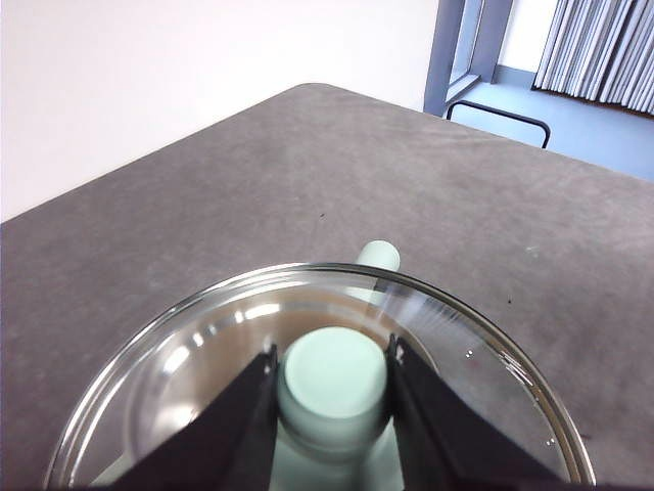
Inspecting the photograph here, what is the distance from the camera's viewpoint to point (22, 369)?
1.298 ft

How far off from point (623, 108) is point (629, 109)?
0.205 feet

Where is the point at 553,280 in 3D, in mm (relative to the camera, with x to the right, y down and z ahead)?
(242, 38, 517)

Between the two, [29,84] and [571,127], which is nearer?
[29,84]

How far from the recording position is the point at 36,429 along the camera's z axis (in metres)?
0.356

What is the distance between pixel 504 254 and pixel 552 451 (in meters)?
0.427

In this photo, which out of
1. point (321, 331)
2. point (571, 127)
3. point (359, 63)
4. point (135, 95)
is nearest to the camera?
point (321, 331)

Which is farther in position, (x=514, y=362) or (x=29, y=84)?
(x=29, y=84)

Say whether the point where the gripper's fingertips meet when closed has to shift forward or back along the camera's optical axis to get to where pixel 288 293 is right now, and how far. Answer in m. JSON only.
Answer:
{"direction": "forward", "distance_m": 0.066}

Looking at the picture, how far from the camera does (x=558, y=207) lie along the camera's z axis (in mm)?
632

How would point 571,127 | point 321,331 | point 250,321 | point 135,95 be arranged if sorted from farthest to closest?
1. point 571,127
2. point 135,95
3. point 250,321
4. point 321,331

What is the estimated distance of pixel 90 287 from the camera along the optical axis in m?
0.473

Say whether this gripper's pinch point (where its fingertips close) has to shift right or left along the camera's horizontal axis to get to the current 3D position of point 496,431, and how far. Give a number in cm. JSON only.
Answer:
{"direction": "right", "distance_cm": 2.6}

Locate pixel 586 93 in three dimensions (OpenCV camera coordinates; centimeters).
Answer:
(156.9, -95.3, 291.5)

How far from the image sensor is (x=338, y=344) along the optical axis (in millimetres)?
121

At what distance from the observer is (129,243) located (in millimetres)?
527

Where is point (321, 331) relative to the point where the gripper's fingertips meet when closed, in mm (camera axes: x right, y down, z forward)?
(-5, -7, 1)

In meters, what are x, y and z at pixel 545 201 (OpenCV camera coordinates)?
(0.290, -0.062, 0.642)

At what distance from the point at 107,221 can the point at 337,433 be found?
53.1 centimetres

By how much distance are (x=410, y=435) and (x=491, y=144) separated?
0.744 m

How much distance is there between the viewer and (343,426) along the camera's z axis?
10.6 centimetres

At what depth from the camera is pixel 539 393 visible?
159 millimetres

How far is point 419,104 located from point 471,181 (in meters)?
0.905

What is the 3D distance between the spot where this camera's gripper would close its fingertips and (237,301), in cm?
7.2

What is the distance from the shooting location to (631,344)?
452 millimetres

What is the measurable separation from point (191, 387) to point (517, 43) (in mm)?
3352

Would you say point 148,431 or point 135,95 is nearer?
point 148,431
